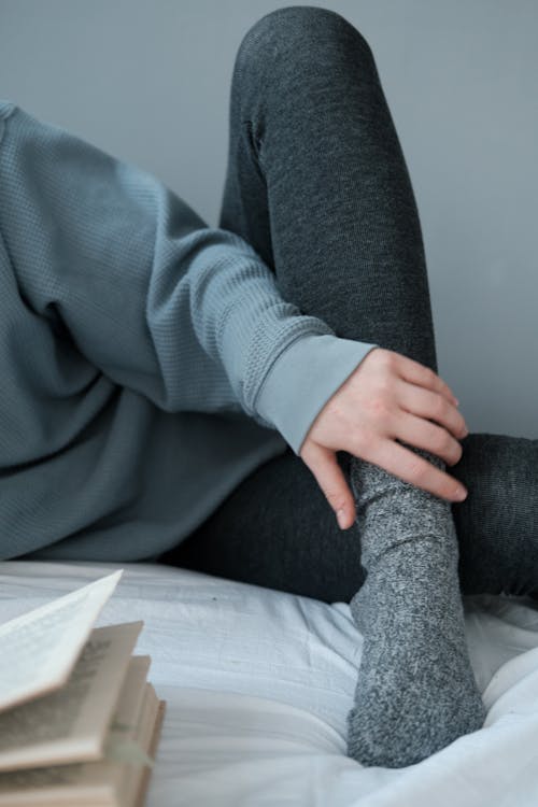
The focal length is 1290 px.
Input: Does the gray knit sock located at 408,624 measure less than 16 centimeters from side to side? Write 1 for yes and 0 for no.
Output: 1
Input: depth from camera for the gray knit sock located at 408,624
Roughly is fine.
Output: 0.91 meters.
